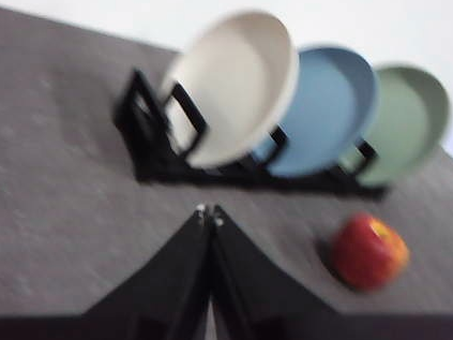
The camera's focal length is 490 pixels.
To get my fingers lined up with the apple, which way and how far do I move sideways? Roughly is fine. Right 16 centimeters.
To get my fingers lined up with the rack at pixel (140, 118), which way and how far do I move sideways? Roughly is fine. Left 8 centimeters.
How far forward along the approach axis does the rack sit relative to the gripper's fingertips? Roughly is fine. Around 40 centimeters.
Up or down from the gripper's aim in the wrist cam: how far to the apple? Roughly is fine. Down 22 centimeters.
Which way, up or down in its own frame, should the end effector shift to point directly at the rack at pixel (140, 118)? Down.
